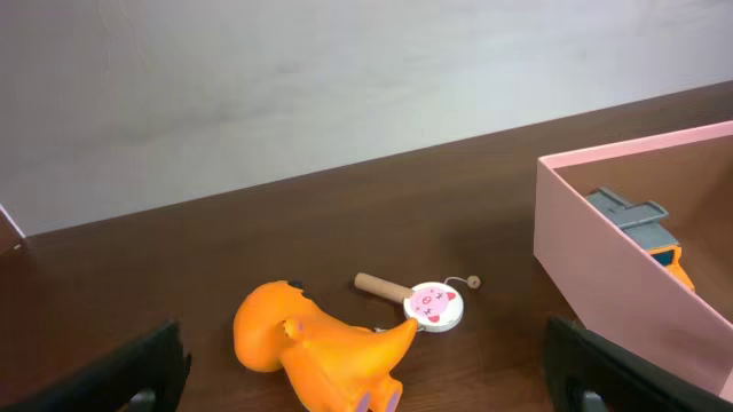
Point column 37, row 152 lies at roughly 22 inches from the camera.
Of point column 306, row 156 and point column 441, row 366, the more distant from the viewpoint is point column 306, row 156.
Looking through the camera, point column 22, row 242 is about 24 inches away.
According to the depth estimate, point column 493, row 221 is 16 inches from the camera.
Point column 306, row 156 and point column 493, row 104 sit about 12 inches from each other.
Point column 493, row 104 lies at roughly 24 inches from the camera.
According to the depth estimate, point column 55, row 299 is 18 inches from the camera.
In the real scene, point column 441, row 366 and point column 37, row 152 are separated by 26 inches, point to point.
